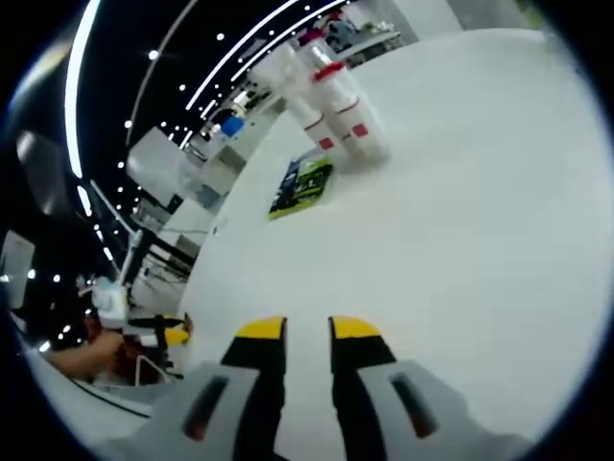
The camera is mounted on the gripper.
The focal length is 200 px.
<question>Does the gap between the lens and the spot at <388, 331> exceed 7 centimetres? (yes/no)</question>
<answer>Yes</answer>
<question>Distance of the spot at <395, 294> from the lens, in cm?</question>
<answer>About 13.8 centimetres from the camera.</answer>
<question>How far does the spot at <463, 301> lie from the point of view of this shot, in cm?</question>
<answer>Depth: 10.0 centimetres.</answer>
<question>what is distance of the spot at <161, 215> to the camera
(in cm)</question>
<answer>I'd say 408.3 centimetres.</answer>
